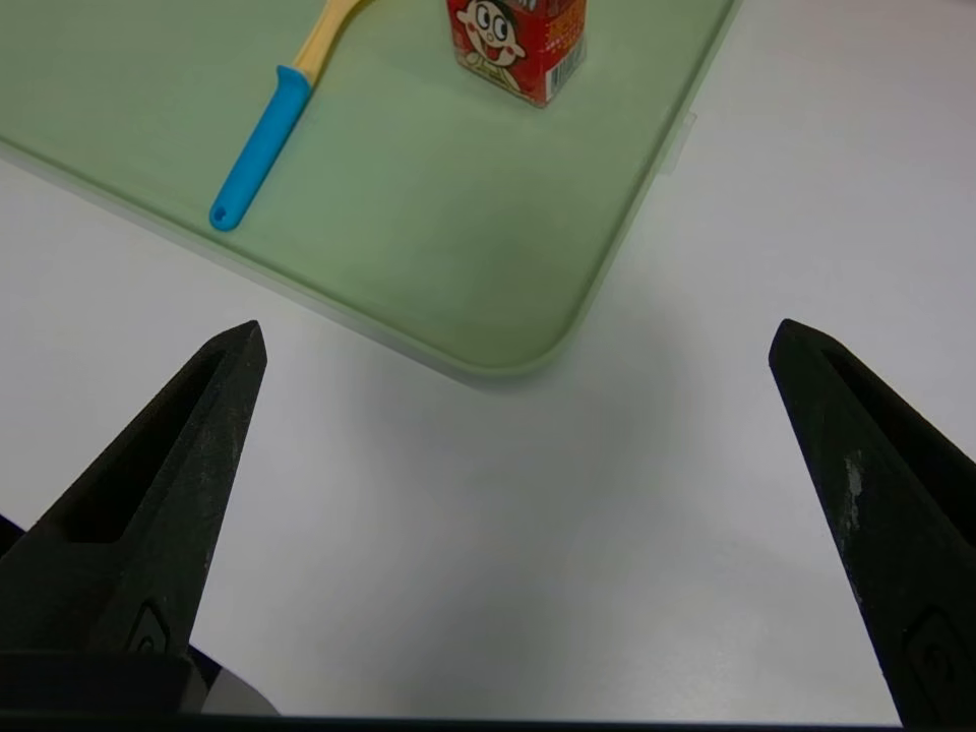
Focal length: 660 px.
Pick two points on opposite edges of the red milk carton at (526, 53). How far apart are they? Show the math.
Physical span ≈ 5.3 cm
Edge pixels: (456, 53), (584, 53)
Apparent span = 584 - 456 = 128 px
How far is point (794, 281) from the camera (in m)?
0.249
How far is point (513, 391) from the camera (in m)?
0.257
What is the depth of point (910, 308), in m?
0.239
